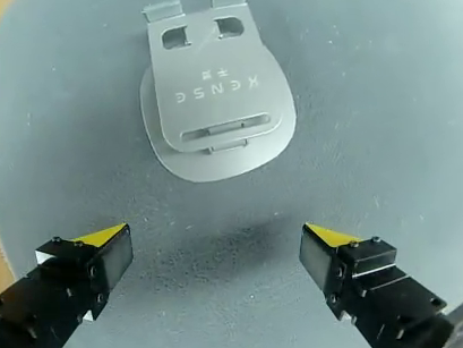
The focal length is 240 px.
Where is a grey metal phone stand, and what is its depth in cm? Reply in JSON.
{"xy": [211, 100], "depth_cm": 11.3}
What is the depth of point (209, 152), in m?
0.131
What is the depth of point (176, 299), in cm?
12.3
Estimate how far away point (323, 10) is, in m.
0.142
